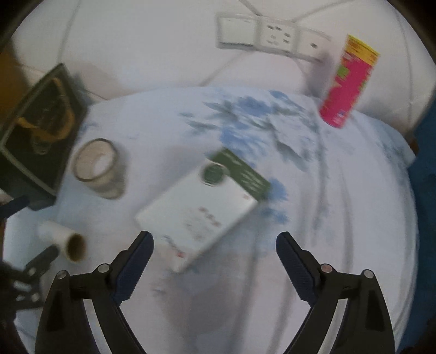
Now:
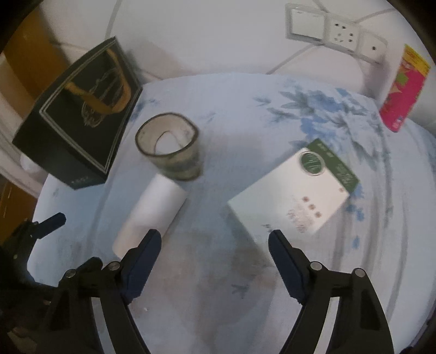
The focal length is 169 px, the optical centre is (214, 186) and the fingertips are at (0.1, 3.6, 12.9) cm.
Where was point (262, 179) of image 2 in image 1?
[164, 194]
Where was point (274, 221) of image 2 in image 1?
[173, 232]
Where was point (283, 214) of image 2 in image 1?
[180, 226]
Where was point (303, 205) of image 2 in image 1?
[200, 216]
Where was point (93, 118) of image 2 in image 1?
[41, 147]
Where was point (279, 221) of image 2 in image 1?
[176, 232]
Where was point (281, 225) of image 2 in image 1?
[179, 236]
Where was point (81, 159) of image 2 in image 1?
[34, 185]
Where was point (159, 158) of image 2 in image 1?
[87, 182]
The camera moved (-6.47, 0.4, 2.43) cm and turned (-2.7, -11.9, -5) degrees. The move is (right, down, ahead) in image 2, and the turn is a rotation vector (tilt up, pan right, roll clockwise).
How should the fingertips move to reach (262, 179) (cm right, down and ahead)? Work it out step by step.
Same point in image 1: (164, 194)
Lens distortion: small
With the camera's turn undone = (164, 194) rotated by (2.7, 11.9, 5) degrees = (200, 183)
Shift in x = 200 - 262 = -62 px
Pixels from centre = 200 - 214 = -14 px
Depth = (focal length * move right - pixels from centre * move ahead) / shift = (169 * (-6.47) - (-14) * 2.43) / (-62) = (-1093.43 - (-34.02)) / (-62) = -1059.41 / (-62) = 17.1 cm
Right of the camera = (x - centre x) * depth / focal length = (262 - 214) * 17.1 / 169 = 4.9 cm
Down from the camera = (y - centre y) * depth / focal length = (179 - 186) * 17.1 / 169 = -0.7 cm
Offset = (right, down, depth) - fingertips = (4.9, -0.7, 17.1) - (0.1, 3.6, 12.9) = (4.8, -4.3, 4.2) cm
Between the fingers? no
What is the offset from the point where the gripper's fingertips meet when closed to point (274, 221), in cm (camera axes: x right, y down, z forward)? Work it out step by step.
Same point in image 1: (173, 232)
Lens distortion: too large to triangulate
Depth: about 14.2 cm
Right of the camera: about 5.4 cm
Down from the camera: about 3.1 cm
Offset = (right, down, depth) - fingertips = (5.4, 3.1, 14.2) - (0.1, 3.6, 12.9) = (5.3, -0.5, 1.3) cm
Between the fingers? no
